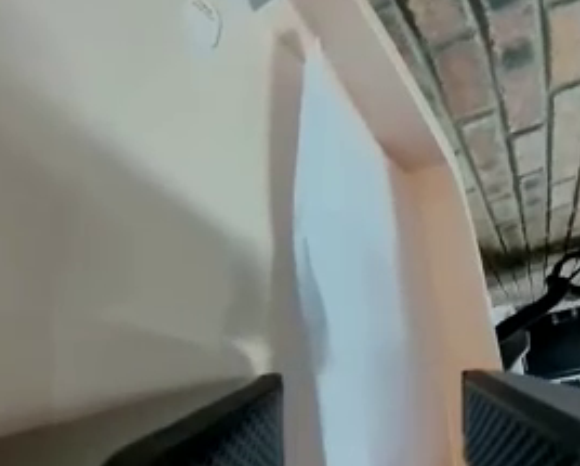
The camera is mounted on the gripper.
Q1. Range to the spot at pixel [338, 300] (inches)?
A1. Its depth is about 6.5 inches.

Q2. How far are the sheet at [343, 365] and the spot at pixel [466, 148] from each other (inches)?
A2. Straight line: 14.0 inches.

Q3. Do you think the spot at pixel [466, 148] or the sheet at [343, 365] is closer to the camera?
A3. Looks like the sheet at [343, 365].

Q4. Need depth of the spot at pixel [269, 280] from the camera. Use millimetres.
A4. That's 131 millimetres.

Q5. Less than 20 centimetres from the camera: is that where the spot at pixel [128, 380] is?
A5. yes

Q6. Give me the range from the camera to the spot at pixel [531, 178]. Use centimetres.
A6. Approximately 43.1 centimetres.

